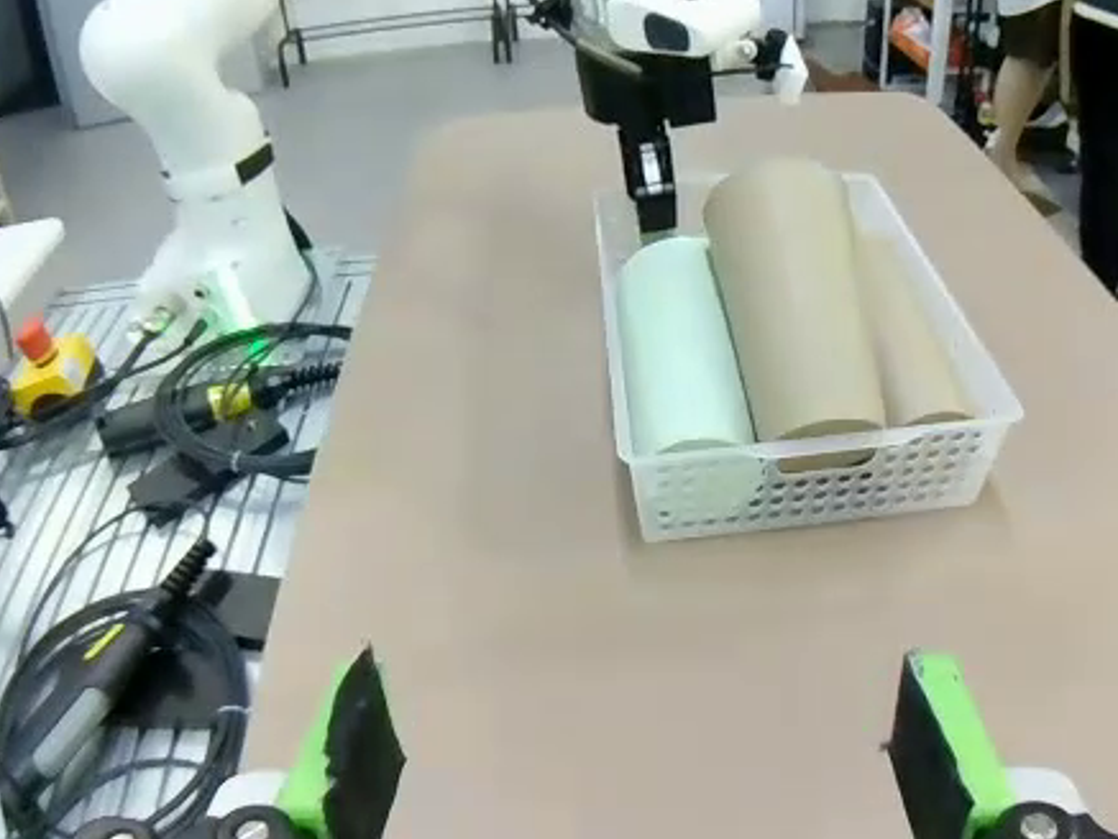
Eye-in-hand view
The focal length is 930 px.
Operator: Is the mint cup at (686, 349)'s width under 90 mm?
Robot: Yes
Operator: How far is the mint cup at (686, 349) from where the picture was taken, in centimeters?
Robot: 49.6 cm, roughly.
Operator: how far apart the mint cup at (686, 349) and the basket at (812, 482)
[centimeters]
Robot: Approximately 9.7 cm.
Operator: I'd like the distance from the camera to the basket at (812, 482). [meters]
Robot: The camera is 0.474 m from the basket at (812, 482).
